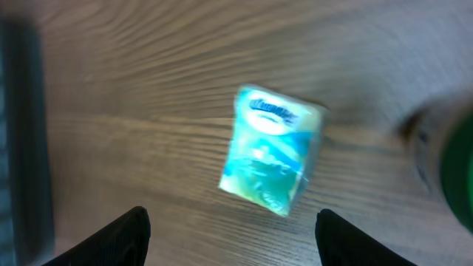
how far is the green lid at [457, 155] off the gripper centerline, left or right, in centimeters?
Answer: right 12.6 centimeters
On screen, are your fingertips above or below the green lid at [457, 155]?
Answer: below
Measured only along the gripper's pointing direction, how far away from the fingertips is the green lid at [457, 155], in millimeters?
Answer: 46 millimeters
